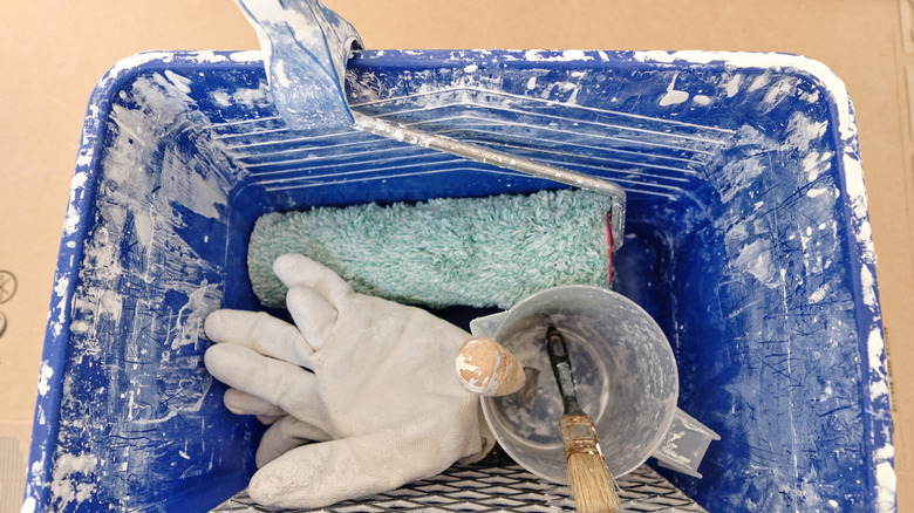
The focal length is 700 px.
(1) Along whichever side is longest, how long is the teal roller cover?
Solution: 239 mm.
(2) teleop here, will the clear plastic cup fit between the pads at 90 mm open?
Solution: Nope.
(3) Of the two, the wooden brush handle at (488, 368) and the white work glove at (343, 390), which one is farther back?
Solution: The white work glove.
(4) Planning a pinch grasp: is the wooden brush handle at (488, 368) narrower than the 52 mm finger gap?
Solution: Yep.
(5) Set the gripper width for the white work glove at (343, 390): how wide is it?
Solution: 136 mm.
